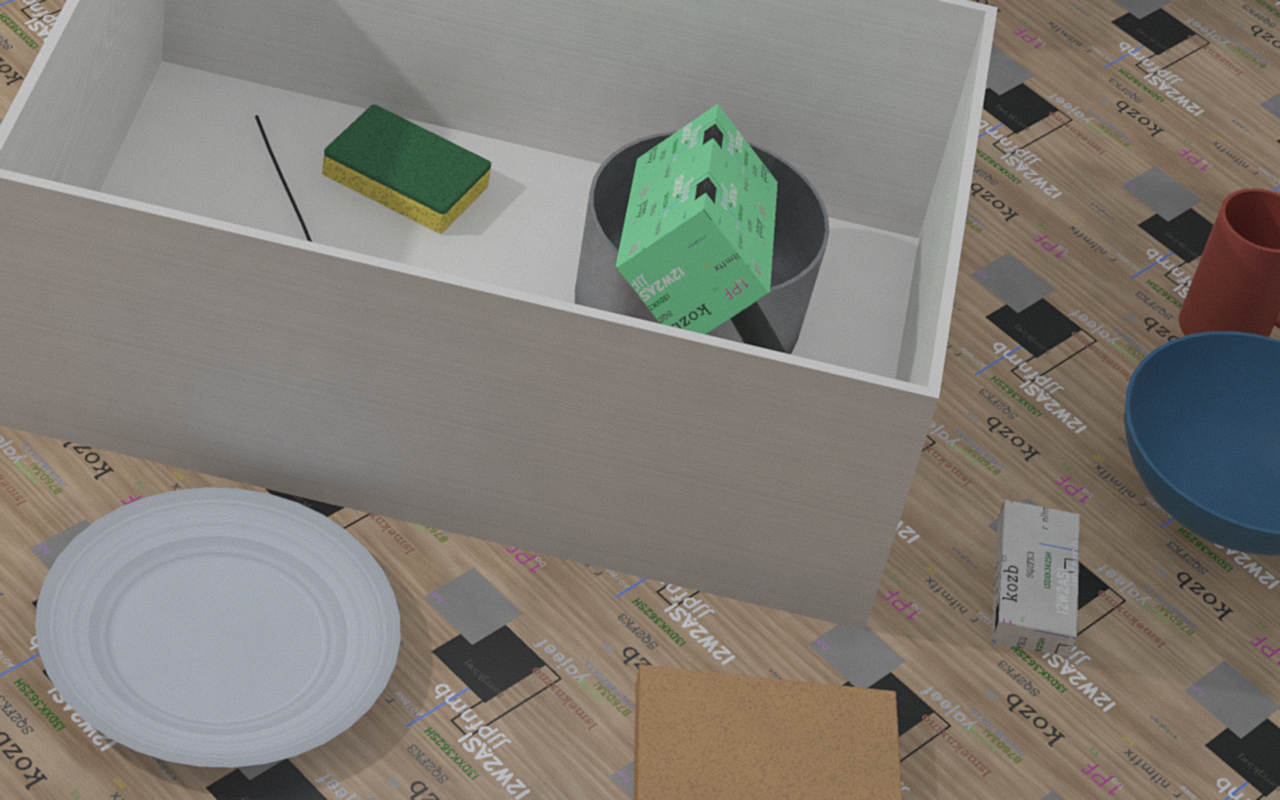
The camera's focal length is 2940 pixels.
Measured from the camera, the sponge at pixel [406, 168] sits behind the plate at pixel [218, 627] by 0.29 m.
The distance from the camera to the box at pixel [699, 226] comes out to 1.87 m.
Of point [736, 270] and point [997, 262], the one farther from the camera is point [997, 262].
The distance from the camera to point [585, 365] is 1.81 m.
The distance from the camera to point [560, 291] comes out to 2.11 m.
Going straight from the plate at pixel [218, 627] to point [560, 291] covers 0.40 m.
From the viewpoint of this photo, point [821, 614] is 1.93 m away.
The range from the camera to point [159, 178] is 2.13 m.
